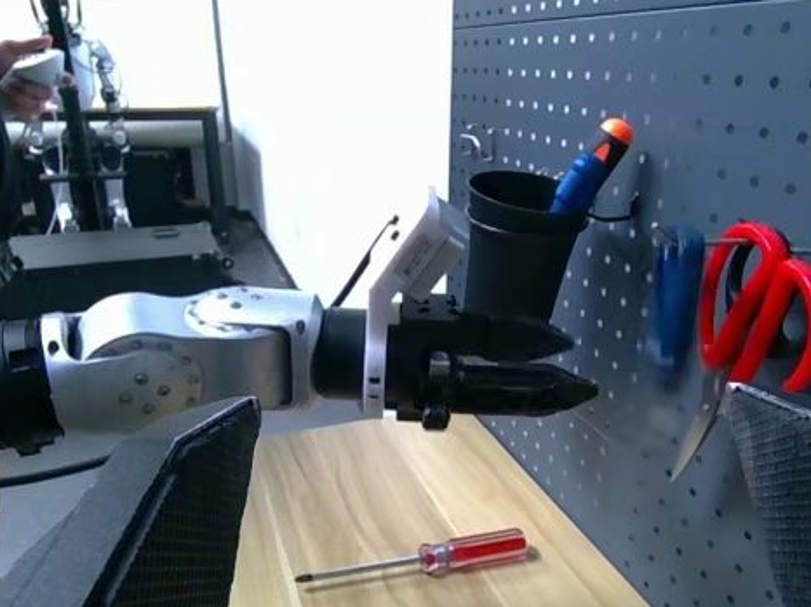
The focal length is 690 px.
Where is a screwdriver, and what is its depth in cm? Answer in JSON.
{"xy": [495, 546], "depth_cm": 54.1}
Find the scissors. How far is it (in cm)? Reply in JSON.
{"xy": [733, 353], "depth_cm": 32.7}
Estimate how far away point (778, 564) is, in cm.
9.1
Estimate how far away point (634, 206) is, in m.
0.445
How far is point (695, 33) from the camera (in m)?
0.373
